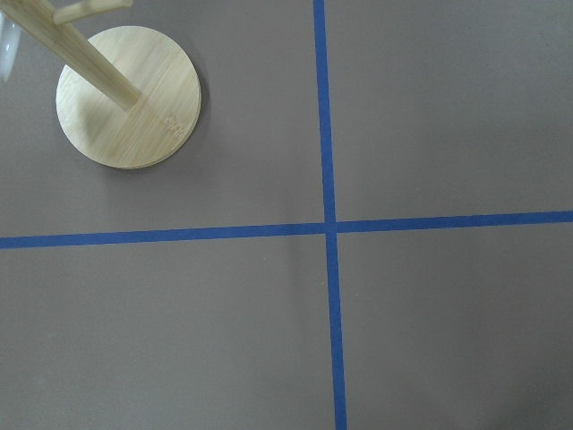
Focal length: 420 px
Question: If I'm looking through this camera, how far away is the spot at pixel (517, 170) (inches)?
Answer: 14.5 in

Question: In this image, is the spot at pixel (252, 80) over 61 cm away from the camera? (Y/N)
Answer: N

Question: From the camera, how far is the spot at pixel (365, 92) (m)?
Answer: 0.375 m

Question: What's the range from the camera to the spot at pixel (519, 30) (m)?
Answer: 0.375 m

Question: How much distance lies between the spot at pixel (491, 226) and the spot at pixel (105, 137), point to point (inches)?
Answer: 13.7 in

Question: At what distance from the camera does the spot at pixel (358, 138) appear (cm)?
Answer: 37.3 cm

